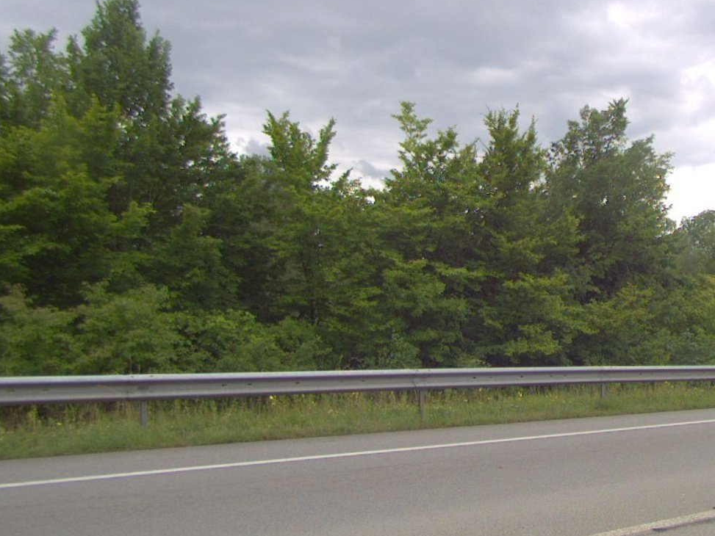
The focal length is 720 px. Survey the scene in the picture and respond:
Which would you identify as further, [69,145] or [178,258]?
[178,258]

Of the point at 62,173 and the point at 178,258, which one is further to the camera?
the point at 178,258

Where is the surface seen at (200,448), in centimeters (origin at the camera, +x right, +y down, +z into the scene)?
(-171, 194, 832)

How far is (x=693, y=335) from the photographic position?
19816 mm

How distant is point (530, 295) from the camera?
17688 millimetres

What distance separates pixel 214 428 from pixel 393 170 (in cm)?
1180

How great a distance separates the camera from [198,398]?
38.0ft

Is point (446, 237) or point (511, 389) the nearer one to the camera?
point (511, 389)

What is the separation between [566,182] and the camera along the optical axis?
23928mm

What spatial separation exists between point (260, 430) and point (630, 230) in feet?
54.8

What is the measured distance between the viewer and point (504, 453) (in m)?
7.82

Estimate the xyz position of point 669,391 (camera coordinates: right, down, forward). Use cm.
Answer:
(693, 262, 1513)

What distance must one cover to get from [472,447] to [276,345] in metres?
10.2

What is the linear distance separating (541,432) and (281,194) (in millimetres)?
11243

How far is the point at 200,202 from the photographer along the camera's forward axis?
18.5 m

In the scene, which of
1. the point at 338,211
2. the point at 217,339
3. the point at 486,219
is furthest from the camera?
the point at 486,219

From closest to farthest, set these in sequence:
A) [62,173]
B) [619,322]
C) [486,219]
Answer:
[62,173] → [619,322] → [486,219]

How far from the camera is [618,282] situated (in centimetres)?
2311

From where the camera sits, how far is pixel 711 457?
763 centimetres

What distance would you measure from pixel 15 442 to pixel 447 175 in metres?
12.9

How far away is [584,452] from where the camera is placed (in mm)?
7882

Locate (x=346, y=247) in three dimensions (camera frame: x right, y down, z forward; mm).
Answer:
(-238, -519, 19454)

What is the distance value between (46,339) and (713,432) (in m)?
10.4
